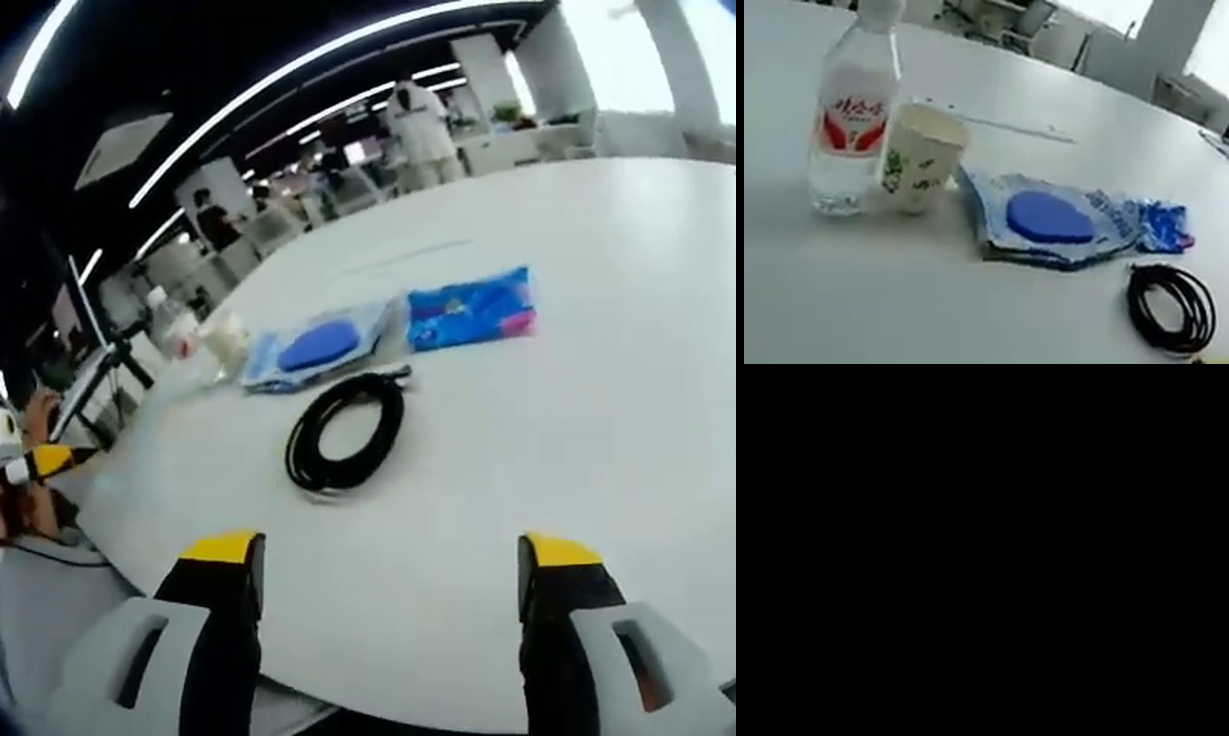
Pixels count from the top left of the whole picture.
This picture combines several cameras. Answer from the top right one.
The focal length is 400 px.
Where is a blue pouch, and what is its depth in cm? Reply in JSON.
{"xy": [1053, 216], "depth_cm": 41.1}
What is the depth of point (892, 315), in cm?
25.5
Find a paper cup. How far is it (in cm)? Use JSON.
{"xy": [917, 156], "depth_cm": 31.3}
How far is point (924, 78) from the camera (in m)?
0.674
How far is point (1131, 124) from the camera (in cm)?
98.3
